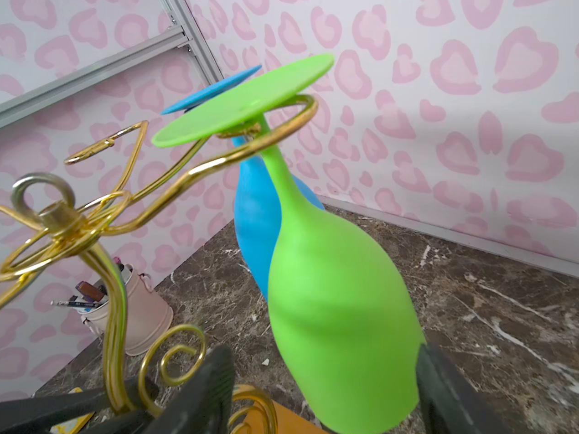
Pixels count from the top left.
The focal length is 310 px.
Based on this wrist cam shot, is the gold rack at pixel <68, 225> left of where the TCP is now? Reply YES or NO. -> YES
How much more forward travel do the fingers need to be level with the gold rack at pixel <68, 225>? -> Close to 0.044 m.
